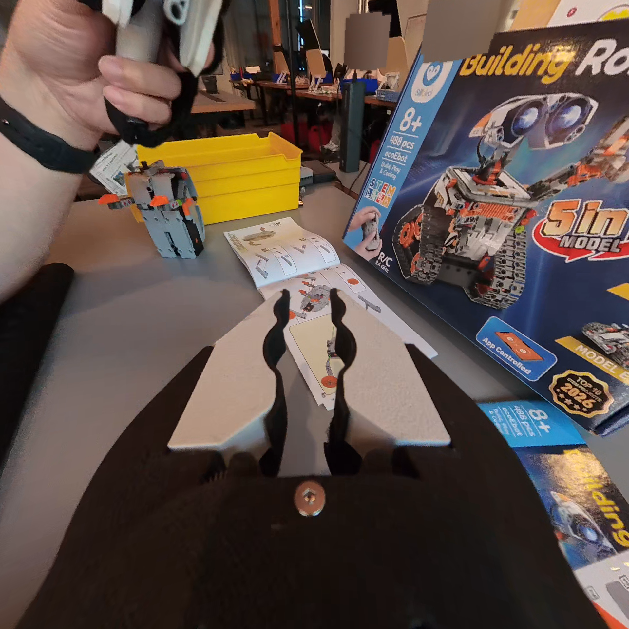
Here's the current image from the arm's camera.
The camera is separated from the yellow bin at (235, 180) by 44.9 cm.
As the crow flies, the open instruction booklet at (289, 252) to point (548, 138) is 27.5 cm.
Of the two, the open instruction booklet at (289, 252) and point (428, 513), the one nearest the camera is point (428, 513).
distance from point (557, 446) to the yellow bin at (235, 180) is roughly 51.7 cm
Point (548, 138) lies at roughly 19.2 cm from the camera.
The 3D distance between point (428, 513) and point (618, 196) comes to 23.3 cm.
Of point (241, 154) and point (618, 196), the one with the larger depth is point (241, 154).
